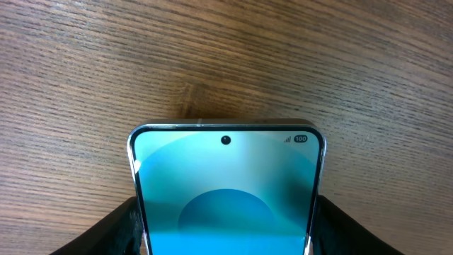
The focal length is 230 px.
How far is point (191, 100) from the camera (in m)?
0.105
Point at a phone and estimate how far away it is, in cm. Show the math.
Position in the image: (227, 172)
Endpoints: (135, 187), (318, 187)
Size in the image = 318 - 135 = 183 px
Actual size ≈ 6.9 cm
Distance = focal length × actual size / size in the image = 230 × 6.9 / 183 = 8.7 cm
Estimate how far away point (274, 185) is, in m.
0.086
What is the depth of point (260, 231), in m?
0.093
